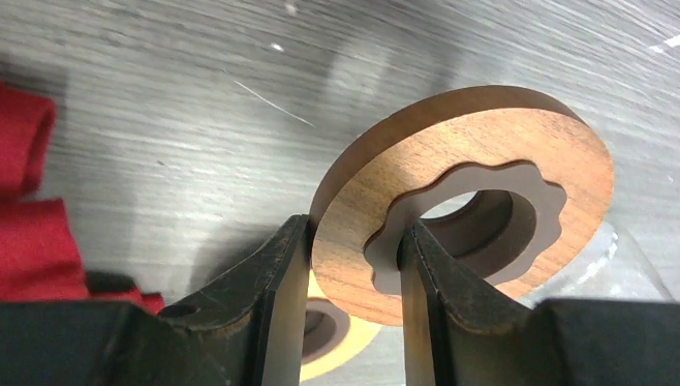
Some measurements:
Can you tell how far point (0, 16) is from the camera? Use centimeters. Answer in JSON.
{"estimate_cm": 13.1}
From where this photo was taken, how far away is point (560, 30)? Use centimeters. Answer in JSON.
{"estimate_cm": 18.5}
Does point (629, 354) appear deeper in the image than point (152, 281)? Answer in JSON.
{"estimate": false}
